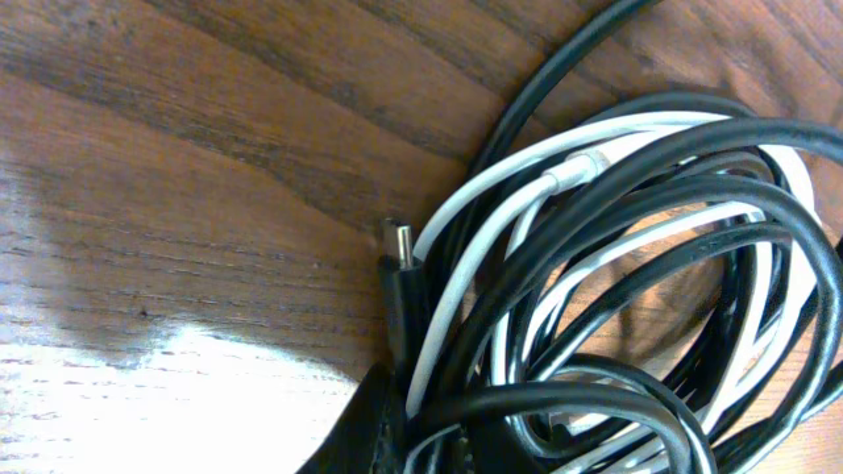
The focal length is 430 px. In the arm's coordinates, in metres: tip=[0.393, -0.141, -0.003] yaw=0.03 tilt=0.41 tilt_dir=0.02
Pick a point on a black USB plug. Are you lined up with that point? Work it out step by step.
Black USB plug: pixel (399, 269)
Where the gripper would land: (409, 369)
Error right in the picture ≈ -0.005 m
Error up in the picture ≈ 0.034 m
Picture right, in the arm's axes = (cos(yaw), sin(yaw)) = (cos(0.03), sin(0.03)) = (1.000, 0.030)
Picture up, in the arm's axes = (-sin(yaw), cos(yaw)) = (-0.030, 1.000)
Move = error right × picture right + error up × picture up = -0.005 × (1.000, 0.030) + 0.034 × (-0.030, 1.000) = (-0.006, 0.034) m
New position = tip + move = (0.393, -0.141) + (-0.006, 0.034) = (0.387, -0.107) m
Distance to move = √((-0.006)² + 0.034²) = 0.035 m
Lined up (within 0.02 m)? 0.035 ≥ 0.02, so no
